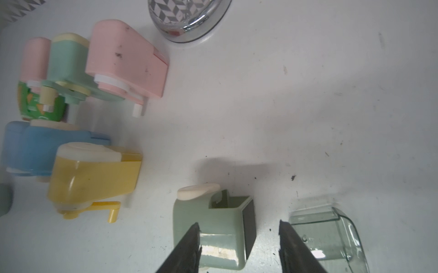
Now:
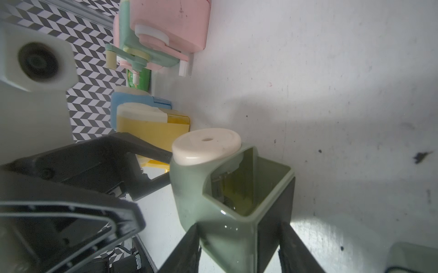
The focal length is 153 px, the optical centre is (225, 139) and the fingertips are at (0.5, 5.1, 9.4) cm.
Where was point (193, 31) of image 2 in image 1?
[154, 85]
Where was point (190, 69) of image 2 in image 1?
[143, 111]
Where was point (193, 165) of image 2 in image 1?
[195, 198]
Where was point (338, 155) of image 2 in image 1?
[264, 179]
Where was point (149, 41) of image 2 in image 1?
[112, 90]
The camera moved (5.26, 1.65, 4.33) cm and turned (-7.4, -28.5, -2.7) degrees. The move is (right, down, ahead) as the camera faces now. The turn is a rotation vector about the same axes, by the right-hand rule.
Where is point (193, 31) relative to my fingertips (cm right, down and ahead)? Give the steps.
In image 1: (154, 85)
Lens distortion: small
With the camera's turn undone = (154, 85) rotated by (7.4, 28.5, 2.7) degrees = (236, 66)
Parallax in x = 236 - 193 = 43 px
Pixels from centre = 236 - 225 = 11 px
Depth = (focal length * move right - pixels from centre * move ahead) / parallax = (153 * 5.26 - 11 * 4.33) / 43 = (804.78 - 47.63) / 43 = 757.15 / 43 = 17.6 cm
Right of the camera ≈ -3.7 cm
Down from the camera ≈ -11.7 cm
Offset = (right, down, depth) - fingertips = (-3.7, -11.7, 17.6) - (0.5, 5.1, 9.4) = (-4.2, -16.8, 8.2) cm
Would closing now pinch that exact spot? no
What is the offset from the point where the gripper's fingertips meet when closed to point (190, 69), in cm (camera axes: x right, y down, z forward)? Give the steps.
In image 1: (143, 111)
Lens distortion: small
With the camera's turn undone = (143, 111) rotated by (7.4, 28.5, 2.7) degrees = (226, 92)
Parallax in x = 226 - 190 = 36 px
Pixels from centre = 226 - 225 = 1 px
Depth = (focal length * move right - pixels from centre * move ahead) / parallax = (153 * 5.26 - 1 * 4.33) / 36 = (804.78 - 4.33) / 36 = 800.45 / 36 = 22.2 cm
Right of the camera ≈ -5.1 cm
Down from the camera ≈ -9.5 cm
Offset = (right, down, depth) - fingertips = (-5.1, -9.5, 22.2) - (0.5, 5.1, 9.4) = (-5.6, -14.6, 12.8) cm
Would closing now pinch that exact spot? no
